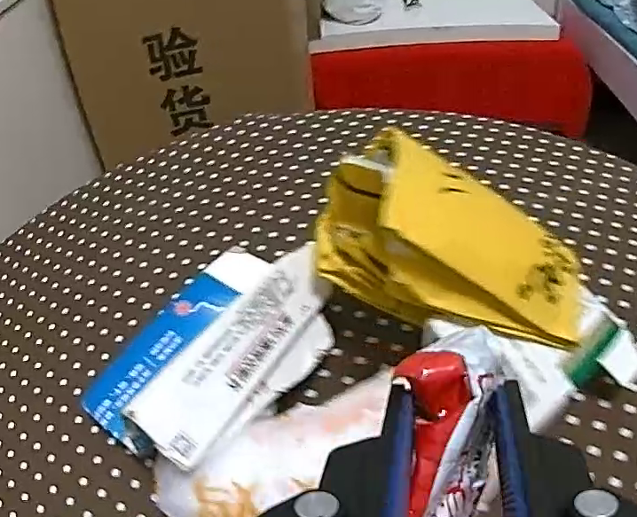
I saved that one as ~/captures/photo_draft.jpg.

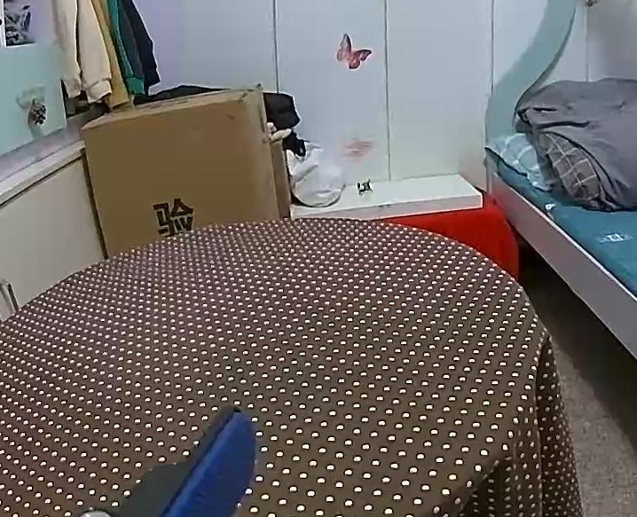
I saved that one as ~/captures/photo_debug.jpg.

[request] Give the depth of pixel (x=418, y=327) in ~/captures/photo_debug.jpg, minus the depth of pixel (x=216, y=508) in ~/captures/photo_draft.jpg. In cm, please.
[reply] 28.1 cm
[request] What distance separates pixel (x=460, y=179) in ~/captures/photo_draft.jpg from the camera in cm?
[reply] roughly 19.1 cm
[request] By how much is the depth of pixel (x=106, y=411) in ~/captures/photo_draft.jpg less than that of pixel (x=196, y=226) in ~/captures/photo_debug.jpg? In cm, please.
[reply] 115.0 cm
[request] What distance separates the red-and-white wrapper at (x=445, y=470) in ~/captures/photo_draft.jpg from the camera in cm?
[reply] roughly 10.0 cm
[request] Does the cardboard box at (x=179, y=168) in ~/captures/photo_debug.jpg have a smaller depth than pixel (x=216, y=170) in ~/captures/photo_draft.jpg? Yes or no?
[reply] no
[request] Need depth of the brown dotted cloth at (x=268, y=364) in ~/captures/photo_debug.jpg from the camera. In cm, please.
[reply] roughly 42.6 cm
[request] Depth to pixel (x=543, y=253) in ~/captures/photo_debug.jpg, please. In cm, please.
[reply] roughly 152.7 cm
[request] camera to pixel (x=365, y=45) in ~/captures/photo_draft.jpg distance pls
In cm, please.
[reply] roughly 133.6 cm
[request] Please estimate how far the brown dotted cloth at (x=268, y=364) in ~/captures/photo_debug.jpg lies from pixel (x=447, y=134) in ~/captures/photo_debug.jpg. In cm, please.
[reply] roughly 174.3 cm
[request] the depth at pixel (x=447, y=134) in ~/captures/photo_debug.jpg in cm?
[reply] roughly 199.5 cm
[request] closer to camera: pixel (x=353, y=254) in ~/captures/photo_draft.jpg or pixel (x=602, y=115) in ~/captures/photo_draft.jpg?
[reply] pixel (x=353, y=254) in ~/captures/photo_draft.jpg
